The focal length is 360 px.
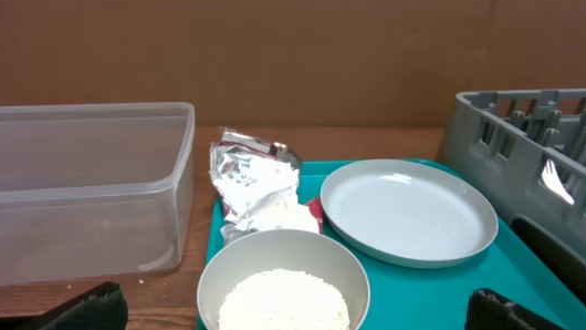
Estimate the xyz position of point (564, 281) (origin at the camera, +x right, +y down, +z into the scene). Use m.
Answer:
(0.247, 0.106, 0.316)

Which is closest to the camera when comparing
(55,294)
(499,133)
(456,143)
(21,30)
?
(55,294)

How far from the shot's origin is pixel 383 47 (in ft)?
1.875

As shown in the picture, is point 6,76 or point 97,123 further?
point 6,76

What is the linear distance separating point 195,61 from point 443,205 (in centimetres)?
42.6

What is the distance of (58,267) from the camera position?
0.978 ft

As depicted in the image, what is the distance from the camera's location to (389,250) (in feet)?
1.134

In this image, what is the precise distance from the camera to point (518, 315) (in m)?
0.075

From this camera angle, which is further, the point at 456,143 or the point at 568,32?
the point at 568,32

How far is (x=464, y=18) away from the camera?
0.557 meters

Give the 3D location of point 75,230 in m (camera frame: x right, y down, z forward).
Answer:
(-0.167, 0.051, 0.276)

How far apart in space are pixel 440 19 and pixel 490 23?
82 millimetres

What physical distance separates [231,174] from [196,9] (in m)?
0.298

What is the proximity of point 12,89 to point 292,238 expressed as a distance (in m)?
0.582

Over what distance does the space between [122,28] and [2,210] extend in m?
0.390

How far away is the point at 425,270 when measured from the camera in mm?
327

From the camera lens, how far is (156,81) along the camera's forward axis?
23.33 inches

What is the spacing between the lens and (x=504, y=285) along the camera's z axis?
31.3 cm

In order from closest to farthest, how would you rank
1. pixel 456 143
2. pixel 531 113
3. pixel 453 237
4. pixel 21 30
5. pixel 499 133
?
pixel 453 237
pixel 499 133
pixel 456 143
pixel 531 113
pixel 21 30

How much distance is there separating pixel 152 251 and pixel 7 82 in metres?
0.496

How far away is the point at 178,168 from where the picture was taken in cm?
28.8

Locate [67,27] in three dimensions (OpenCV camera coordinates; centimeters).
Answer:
(-34.3, -21.0, 55.4)

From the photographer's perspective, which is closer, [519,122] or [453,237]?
[453,237]
